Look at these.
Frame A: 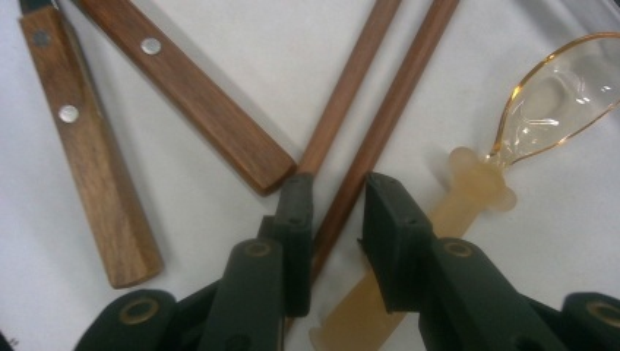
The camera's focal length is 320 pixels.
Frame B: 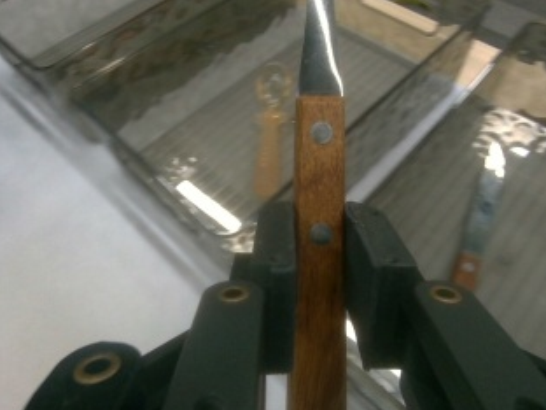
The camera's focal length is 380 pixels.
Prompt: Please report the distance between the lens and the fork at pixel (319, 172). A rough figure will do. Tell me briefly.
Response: The fork at pixel (319, 172) sits 8 centimetres from the camera.

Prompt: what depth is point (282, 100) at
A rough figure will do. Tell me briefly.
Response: The depth of point (282, 100) is 32 centimetres.

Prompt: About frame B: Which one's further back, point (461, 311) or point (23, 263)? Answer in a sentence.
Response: Between point (461, 311) and point (23, 263), the object deeper in the scene is point (23, 263).

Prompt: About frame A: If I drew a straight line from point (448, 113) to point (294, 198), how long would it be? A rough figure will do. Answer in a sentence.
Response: The real-world distance between point (448, 113) and point (294, 198) is approximately 7 centimetres.

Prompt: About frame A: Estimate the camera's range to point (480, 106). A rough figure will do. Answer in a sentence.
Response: The distance between the camera and point (480, 106) comes out to 11 centimetres.

